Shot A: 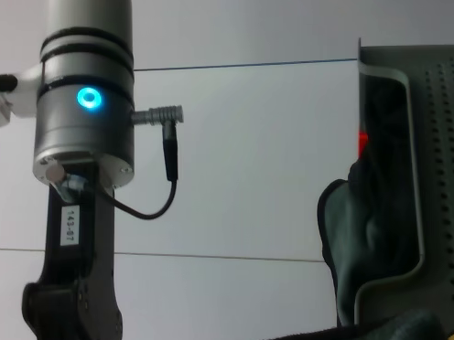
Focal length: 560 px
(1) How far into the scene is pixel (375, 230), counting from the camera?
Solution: 476mm
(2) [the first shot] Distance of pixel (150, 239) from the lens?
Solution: 651mm
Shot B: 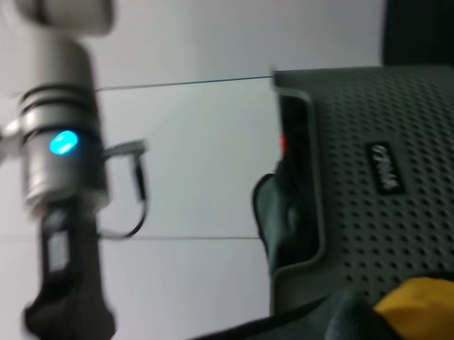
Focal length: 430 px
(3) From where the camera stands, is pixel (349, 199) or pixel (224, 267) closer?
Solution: pixel (349, 199)
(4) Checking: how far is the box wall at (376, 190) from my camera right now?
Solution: 329mm
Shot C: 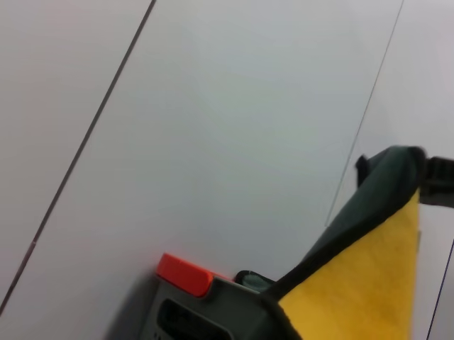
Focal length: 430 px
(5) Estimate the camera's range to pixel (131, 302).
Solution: 475mm
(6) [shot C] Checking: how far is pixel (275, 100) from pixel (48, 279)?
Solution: 338mm
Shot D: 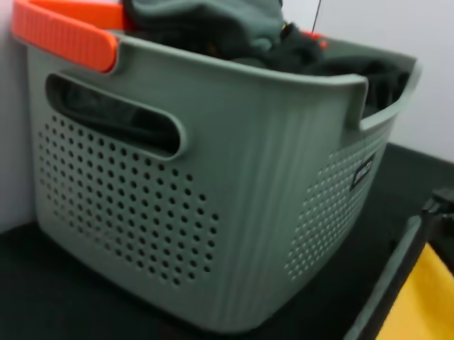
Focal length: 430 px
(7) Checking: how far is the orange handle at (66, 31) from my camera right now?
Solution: 277mm
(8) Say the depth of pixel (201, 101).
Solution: 246mm
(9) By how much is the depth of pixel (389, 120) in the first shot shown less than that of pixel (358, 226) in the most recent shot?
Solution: 83mm
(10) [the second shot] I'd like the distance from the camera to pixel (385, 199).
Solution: 324mm
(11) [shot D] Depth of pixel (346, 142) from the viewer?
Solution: 305mm
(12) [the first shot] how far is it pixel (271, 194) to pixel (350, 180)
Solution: 157mm
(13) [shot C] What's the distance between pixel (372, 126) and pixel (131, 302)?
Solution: 435mm
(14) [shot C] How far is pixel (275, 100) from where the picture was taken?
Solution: 562mm
